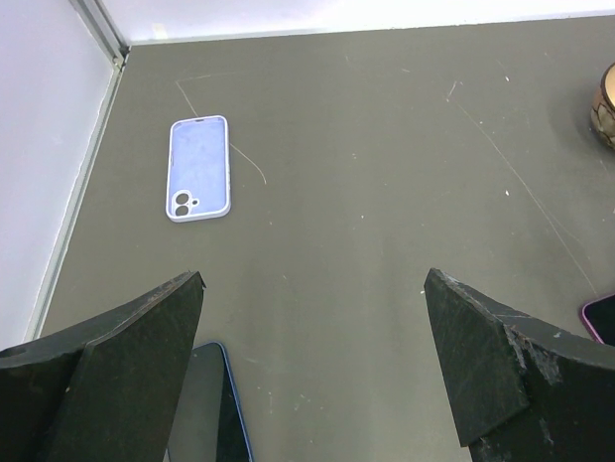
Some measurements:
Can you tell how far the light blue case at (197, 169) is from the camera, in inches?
19in.
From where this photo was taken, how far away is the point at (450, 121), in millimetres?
495mm.
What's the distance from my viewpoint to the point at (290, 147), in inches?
20in.
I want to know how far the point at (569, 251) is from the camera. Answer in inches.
16in.
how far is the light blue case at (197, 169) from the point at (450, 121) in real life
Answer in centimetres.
33cm.
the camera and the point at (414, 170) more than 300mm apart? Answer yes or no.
Yes.
